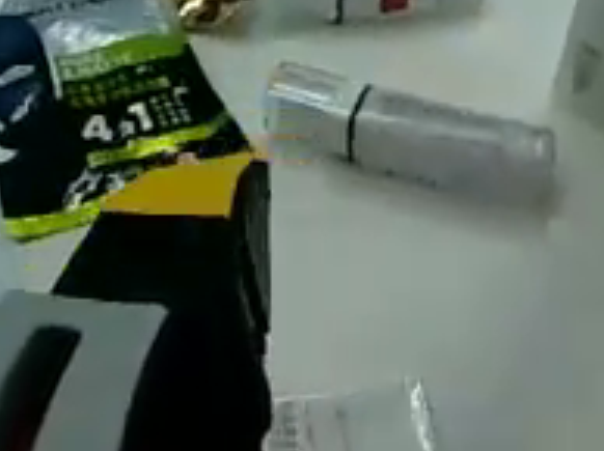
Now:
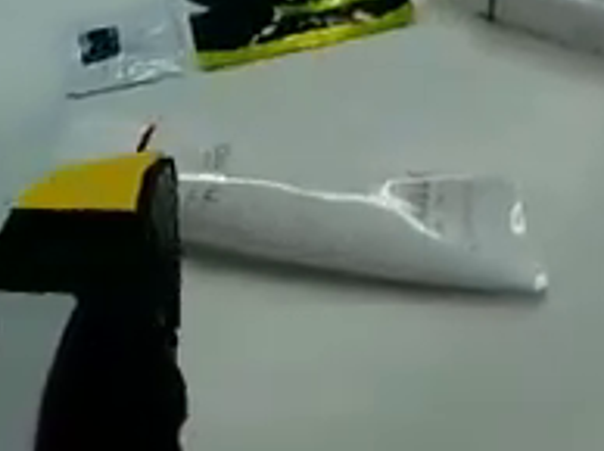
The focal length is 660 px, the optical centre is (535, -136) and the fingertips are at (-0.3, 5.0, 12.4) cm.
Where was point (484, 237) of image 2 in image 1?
out of view
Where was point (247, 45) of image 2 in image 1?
[60, 206]
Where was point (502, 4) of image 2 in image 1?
[362, 147]
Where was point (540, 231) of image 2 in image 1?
[447, 442]
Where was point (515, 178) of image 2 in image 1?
[409, 376]
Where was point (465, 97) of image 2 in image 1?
[324, 271]
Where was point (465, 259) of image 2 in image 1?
out of view
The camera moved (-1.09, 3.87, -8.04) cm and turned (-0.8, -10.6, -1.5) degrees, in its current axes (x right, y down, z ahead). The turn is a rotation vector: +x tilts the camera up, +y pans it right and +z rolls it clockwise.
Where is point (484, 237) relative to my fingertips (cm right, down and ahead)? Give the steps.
In image 1: out of view, so can't triangulate
Depth: about 21.8 cm
Right of the camera: about -1.9 cm
Down from the camera: about 14.0 cm
Offset = (right, down, depth) - fingertips = (-1.9, 14.0, 21.8) - (-0.3, 5.0, 12.4) = (-1.6, 9.0, 9.4) cm
Would the fingertips close on that exact spot? no
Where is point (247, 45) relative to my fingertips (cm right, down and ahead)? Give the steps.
In image 1: (60, 206)
Lens distortion: too large to triangulate
Depth: about 29.9 cm
Right of the camera: about -14.4 cm
Down from the camera: about 9.1 cm
Offset = (right, down, depth) - fingertips = (-14.4, 9.1, 29.9) - (-0.3, 5.0, 12.4) = (-14.1, 4.1, 17.5) cm
Would the fingertips close on that exact spot? no
